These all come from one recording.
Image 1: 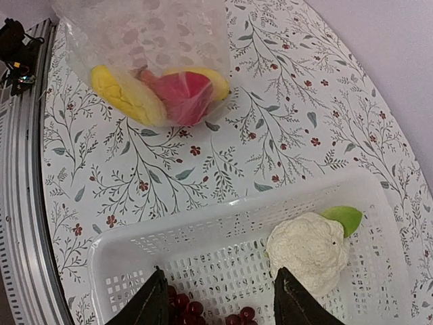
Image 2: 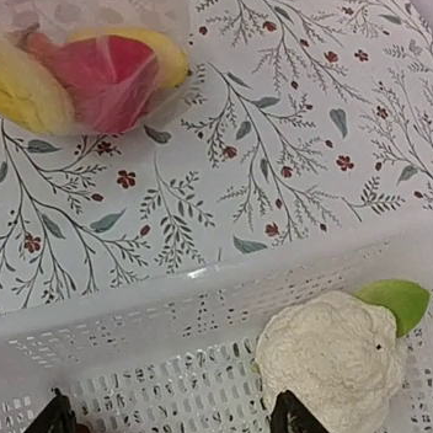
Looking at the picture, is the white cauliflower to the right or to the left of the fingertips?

right

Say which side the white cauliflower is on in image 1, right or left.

right

